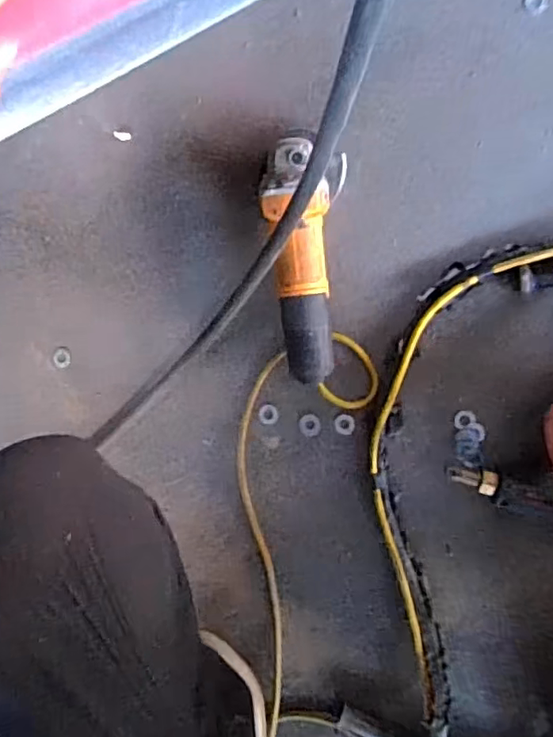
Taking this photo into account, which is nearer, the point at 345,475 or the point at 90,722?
the point at 90,722

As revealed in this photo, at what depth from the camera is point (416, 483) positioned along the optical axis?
0.66m

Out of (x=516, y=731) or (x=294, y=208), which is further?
(x=516, y=731)

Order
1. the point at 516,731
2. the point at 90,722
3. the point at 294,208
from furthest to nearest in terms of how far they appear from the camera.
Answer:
the point at 516,731 → the point at 294,208 → the point at 90,722

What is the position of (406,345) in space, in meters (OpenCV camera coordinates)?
(0.147, -0.026, 0.644)

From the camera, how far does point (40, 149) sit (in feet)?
2.45

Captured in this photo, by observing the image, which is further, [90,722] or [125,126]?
[125,126]

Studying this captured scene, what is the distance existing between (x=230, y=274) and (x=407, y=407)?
0.865 ft

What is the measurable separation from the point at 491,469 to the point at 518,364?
119 mm

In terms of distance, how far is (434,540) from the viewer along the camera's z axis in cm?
66.3

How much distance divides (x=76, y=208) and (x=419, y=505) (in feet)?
1.85

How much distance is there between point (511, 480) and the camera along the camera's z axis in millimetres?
622

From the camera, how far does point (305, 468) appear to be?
2.251 ft

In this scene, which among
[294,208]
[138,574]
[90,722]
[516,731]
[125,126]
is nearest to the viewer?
[90,722]

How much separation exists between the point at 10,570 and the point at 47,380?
1.227ft

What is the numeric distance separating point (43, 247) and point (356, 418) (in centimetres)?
45.9

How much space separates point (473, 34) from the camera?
2.134 ft

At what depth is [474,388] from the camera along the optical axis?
647 mm

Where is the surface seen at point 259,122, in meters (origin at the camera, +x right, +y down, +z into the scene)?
(-0.021, -0.299, 0.694)

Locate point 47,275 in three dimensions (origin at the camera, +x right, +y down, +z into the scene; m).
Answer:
(-0.298, -0.121, 0.745)

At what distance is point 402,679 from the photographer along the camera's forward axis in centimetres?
64.0

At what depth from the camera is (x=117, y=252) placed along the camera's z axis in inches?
28.71

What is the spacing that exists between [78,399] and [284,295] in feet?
1.00
